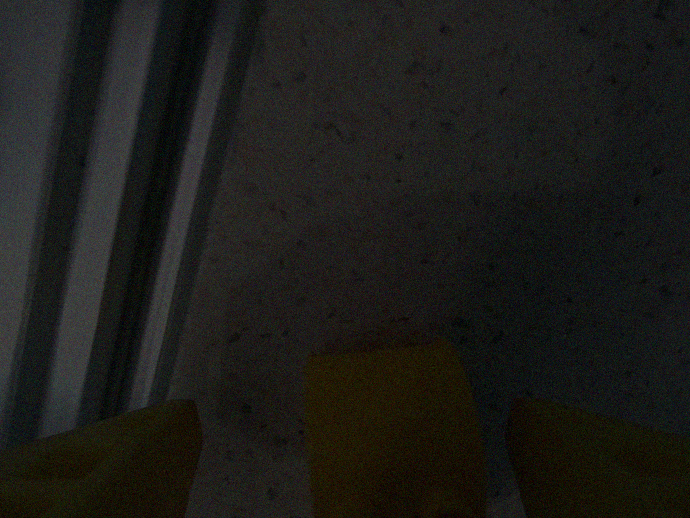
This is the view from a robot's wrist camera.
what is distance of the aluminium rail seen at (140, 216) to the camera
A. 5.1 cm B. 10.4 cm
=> B
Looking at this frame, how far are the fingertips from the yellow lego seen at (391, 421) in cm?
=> 1.2 cm
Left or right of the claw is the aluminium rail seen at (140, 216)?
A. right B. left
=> B
